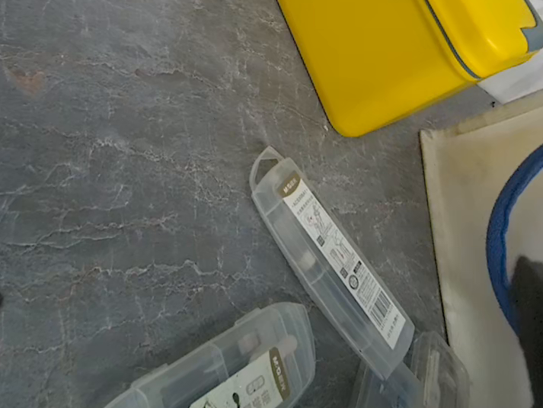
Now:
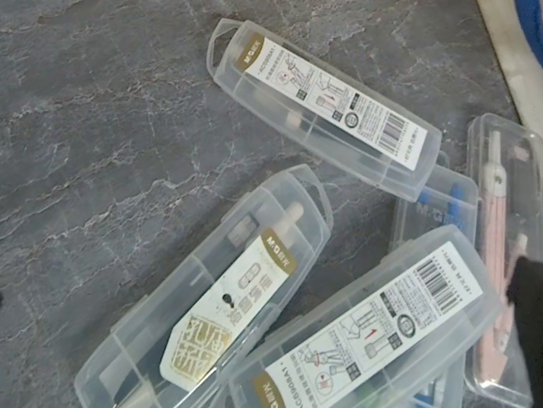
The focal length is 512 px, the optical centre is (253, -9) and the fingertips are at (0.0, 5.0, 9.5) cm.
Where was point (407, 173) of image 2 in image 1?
[387, 349]
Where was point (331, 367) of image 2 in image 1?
out of view
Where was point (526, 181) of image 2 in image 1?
out of view
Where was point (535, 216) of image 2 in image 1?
out of view
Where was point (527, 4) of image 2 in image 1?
[496, 250]
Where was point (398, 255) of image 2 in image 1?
out of view
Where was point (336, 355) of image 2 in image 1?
out of view
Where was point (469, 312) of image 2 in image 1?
out of view
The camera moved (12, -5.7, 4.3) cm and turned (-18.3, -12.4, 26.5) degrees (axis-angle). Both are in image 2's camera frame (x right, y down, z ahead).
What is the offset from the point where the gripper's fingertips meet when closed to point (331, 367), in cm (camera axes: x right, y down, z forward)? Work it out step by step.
Same point in image 1: out of view, so can't triangulate
Depth ≈ 21.8 cm
Right of the camera ≈ 3.3 cm
Down from the camera ≈ 15.0 cm
From the fingertips = (right, down, depth) - fingertips = (3.3, 15.0, 21.8) - (0.0, 5.0, 9.5) = (3.3, 10.0, 12.3) cm
Is that point where the fingertips would close? no
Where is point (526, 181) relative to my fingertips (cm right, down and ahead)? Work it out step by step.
Same point in image 1: out of view, so can't triangulate
Depth ≈ 29.9 cm
Right of the camera ≈ 15.9 cm
Down from the camera ≈ 10.4 cm
From the fingertips = (right, down, depth) - fingertips = (15.9, 10.4, 29.9) - (0.0, 5.0, 9.5) = (15.9, 5.4, 20.4) cm
Is that point where the fingertips would close? no
